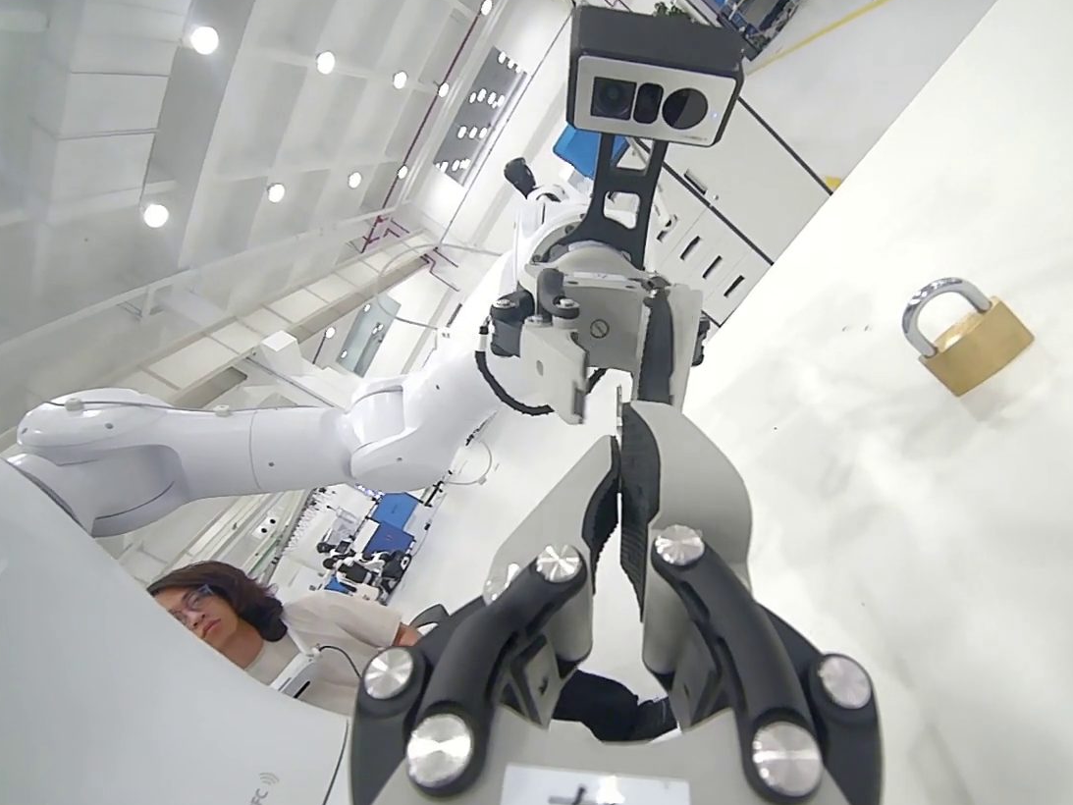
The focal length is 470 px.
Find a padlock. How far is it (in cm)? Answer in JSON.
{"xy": [989, 337], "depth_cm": 22.0}
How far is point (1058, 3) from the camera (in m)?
0.308
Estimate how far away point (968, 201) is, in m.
0.304
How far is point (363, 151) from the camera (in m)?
4.965
